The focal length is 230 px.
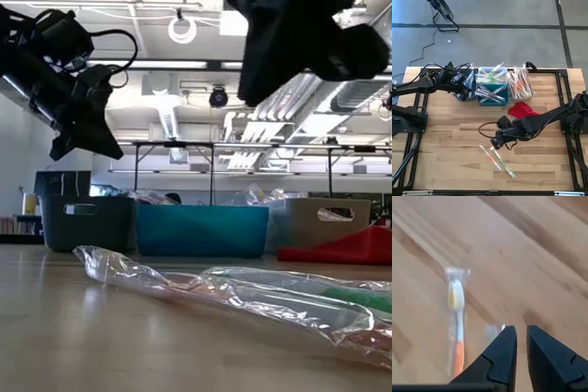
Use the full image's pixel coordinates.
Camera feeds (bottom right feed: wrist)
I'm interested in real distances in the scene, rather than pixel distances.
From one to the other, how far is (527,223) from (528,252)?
0.03 m

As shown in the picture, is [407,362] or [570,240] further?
[407,362]

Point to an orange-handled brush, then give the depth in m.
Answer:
(459, 352), 0.263 m

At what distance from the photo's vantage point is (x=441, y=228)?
28.2 cm

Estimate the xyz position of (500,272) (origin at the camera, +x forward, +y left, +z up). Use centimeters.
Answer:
(25.4, -1.2, 2.3)

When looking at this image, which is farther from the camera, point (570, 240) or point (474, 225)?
point (474, 225)

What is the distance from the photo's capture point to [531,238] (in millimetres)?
245

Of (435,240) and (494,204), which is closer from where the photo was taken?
(494,204)

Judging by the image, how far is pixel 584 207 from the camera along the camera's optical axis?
0.23 meters

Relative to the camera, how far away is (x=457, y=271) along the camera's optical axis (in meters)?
0.27

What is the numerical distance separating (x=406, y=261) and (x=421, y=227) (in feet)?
0.15

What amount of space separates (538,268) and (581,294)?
51 millimetres

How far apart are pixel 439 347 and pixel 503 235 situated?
0.482 ft

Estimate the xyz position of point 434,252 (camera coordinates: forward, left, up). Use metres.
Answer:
(0.284, 0.067, 0.050)

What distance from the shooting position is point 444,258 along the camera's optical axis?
27.8 cm

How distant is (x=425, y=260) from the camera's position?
28.7 centimetres

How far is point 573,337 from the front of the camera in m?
0.23

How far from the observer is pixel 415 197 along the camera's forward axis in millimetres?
298
